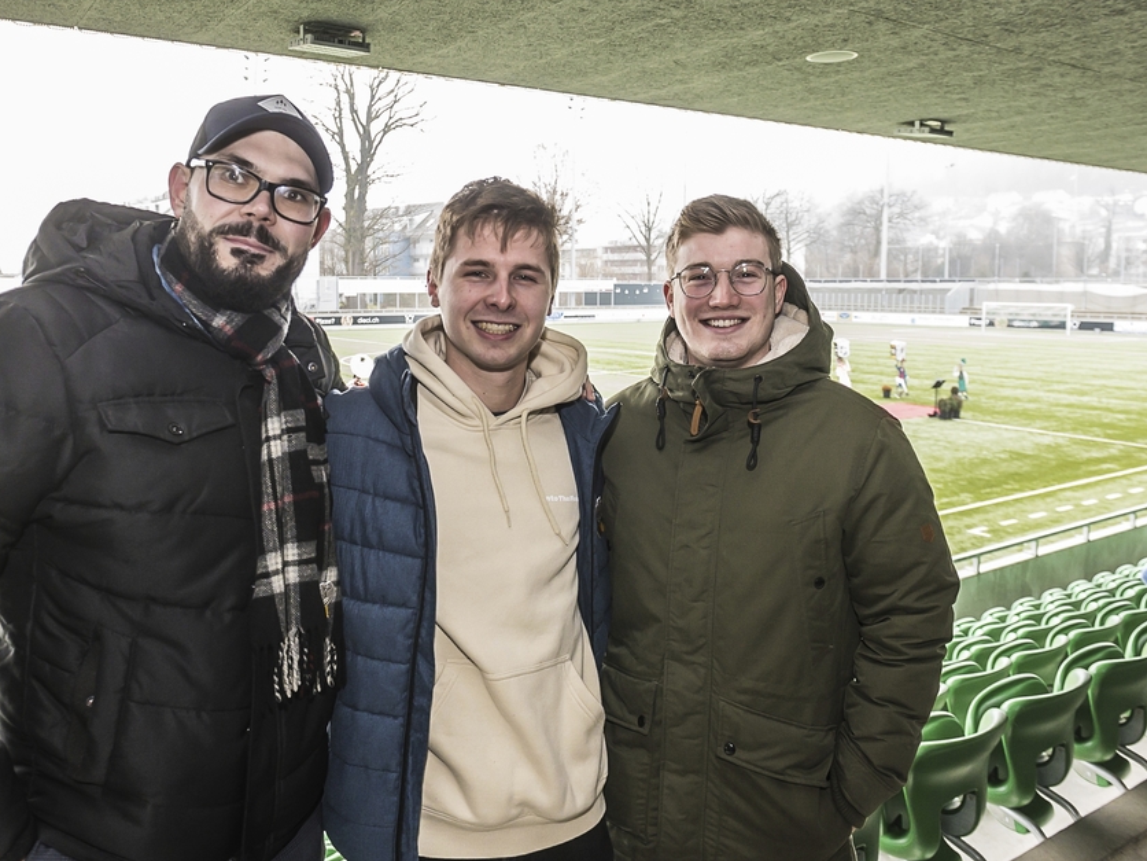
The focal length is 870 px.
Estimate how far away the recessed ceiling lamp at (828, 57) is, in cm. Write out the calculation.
Endpoints: (805, 57), (858, 56)
Actual span ≈ 26.4 cm
Span in the image = √((858 - 805)² + (57 - 56)²) = 53 px
Depth = focal length · actual span / span in the image = 870 · 26.4 / 53 = 433.4 cm
